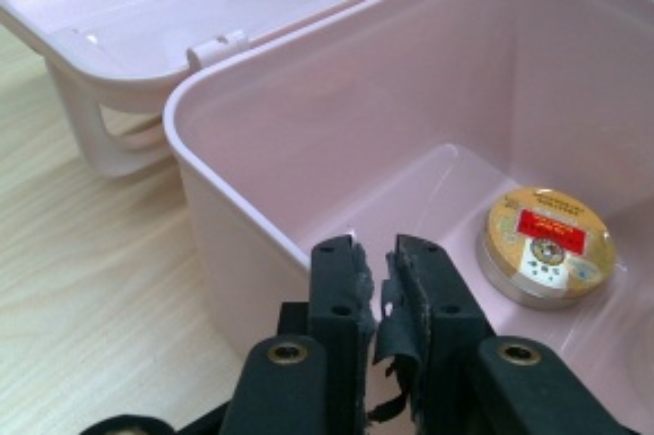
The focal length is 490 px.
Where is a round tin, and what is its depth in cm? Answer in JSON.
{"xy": [544, 242], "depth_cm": 26.2}
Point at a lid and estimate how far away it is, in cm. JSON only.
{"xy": [122, 28], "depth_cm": 23.5}
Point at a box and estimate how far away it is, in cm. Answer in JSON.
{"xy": [461, 91], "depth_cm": 29.1}
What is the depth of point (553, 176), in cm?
29.8
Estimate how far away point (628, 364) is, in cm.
25.2
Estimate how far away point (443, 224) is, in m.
0.29
